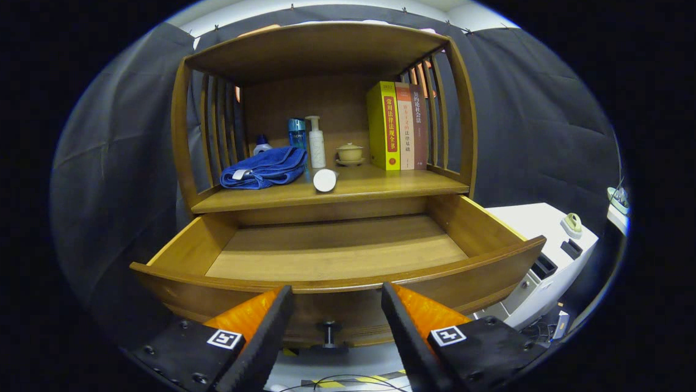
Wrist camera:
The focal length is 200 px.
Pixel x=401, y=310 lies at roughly 9.4 centimetres from the camera.
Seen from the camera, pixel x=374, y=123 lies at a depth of 52.9 centimetres.
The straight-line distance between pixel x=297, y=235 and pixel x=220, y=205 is 19.4 centimetres.
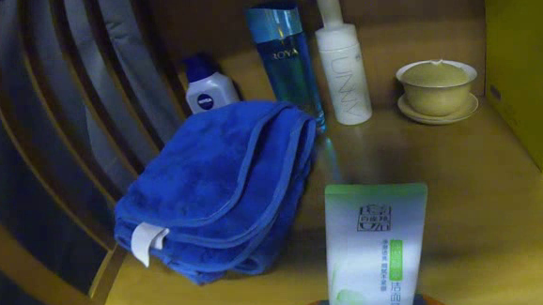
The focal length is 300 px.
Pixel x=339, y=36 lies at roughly 27.9 centimetres from the camera.
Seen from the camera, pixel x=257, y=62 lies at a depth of 37.1 centimetres.
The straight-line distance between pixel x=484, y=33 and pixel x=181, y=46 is 38.3 centimetres.
